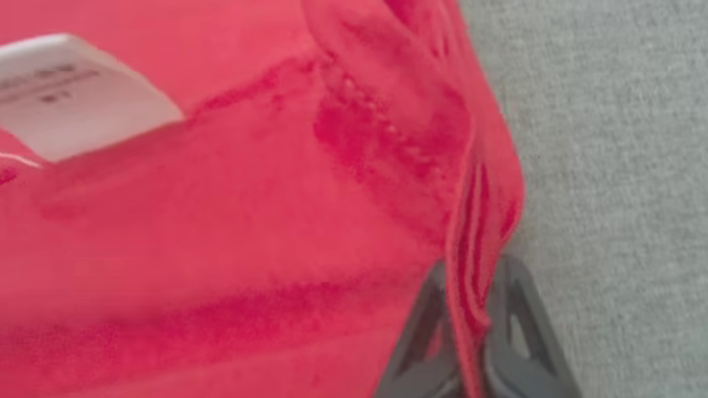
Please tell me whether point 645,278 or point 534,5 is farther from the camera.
point 534,5
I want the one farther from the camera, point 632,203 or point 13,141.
point 13,141
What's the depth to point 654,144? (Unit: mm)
144
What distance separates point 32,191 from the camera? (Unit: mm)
170
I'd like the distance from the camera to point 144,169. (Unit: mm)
165
